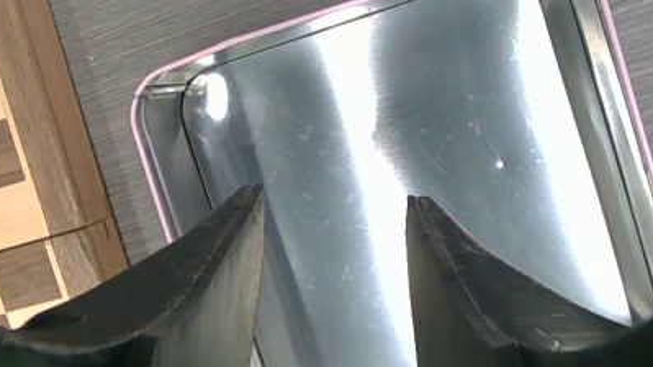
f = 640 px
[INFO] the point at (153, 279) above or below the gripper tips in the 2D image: Below
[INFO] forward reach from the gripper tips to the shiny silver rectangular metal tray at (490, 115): 10.4cm
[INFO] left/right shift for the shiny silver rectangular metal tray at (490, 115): Right by 6.6cm
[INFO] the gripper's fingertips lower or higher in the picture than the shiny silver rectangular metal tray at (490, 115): Lower
